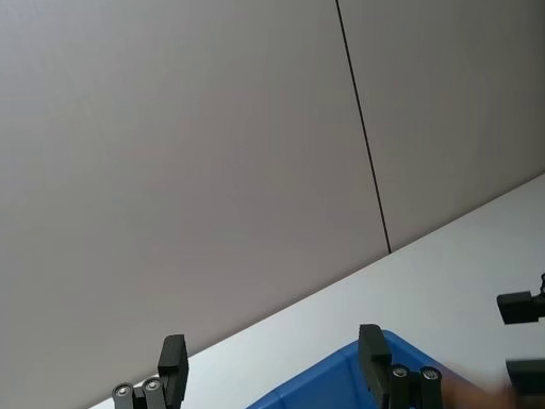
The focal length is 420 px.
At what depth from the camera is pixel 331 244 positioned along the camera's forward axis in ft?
2.14

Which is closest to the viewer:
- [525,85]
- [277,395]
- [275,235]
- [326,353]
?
[277,395]

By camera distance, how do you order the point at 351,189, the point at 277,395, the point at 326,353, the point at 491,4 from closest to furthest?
the point at 277,395
the point at 326,353
the point at 351,189
the point at 491,4

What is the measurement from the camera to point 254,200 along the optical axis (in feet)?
1.92

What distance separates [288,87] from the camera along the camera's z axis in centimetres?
57.8

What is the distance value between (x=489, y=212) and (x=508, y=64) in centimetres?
25.6

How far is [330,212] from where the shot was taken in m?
0.64

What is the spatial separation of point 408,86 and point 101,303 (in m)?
0.54

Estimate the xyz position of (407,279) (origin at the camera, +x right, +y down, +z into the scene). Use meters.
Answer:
(0.193, 0.108, 0.616)

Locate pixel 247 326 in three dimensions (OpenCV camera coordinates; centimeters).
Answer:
(-3.7, 17.8, 61.1)

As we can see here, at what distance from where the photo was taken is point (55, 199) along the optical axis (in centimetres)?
47.4

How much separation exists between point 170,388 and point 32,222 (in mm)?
390

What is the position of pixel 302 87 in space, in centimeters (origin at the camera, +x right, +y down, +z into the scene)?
(4.2, -16.2, 58.6)

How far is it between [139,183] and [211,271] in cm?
15.4

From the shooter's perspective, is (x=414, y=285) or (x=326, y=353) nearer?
(x=326, y=353)

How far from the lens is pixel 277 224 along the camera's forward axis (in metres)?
0.61

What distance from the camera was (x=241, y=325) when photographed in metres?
0.61

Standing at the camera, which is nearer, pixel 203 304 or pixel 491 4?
pixel 203 304

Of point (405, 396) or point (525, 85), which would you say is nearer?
point (405, 396)

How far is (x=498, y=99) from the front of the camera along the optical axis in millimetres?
742

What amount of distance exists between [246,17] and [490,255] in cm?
47.4

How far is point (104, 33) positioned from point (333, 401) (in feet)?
1.51

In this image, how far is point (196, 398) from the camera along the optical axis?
0.49 m
